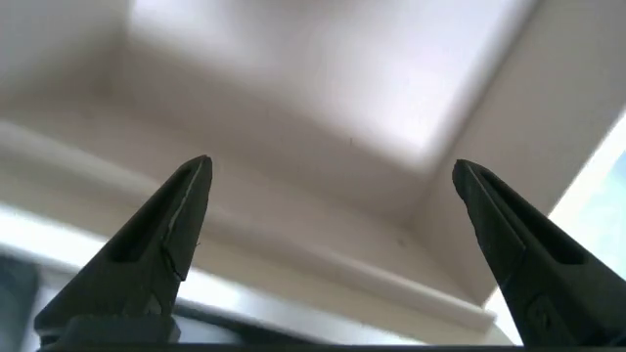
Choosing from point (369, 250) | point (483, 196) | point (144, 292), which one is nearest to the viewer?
point (144, 292)

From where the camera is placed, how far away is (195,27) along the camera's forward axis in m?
0.276

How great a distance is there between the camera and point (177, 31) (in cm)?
27.4

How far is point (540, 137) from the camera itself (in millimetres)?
237

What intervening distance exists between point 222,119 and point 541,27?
0.297m

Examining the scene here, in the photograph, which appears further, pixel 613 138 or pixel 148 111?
pixel 148 111

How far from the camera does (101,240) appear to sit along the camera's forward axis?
145 millimetres

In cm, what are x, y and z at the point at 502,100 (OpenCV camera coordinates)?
(17.3, -6.8, 28.8)

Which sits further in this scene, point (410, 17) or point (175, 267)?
point (410, 17)

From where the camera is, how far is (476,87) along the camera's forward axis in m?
0.324

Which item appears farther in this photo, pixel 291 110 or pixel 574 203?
pixel 291 110

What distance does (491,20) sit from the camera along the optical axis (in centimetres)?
30.6

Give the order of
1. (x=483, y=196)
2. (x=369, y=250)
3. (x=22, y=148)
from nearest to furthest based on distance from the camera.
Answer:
(x=483, y=196), (x=22, y=148), (x=369, y=250)

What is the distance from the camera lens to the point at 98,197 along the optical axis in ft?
0.564

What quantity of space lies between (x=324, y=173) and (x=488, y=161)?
0.493 ft

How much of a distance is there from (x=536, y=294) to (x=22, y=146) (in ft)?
0.759

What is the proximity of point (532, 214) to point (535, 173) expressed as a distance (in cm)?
17.1

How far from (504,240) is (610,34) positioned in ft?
0.749

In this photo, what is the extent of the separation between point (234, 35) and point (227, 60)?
0.072 feet

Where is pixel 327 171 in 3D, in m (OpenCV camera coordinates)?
(0.016, -0.004, 0.330)

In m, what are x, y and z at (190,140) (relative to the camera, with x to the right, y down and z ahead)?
(-0.111, -0.032, 0.293)

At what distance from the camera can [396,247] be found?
277 mm

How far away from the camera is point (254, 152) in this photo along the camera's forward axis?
31.2 centimetres
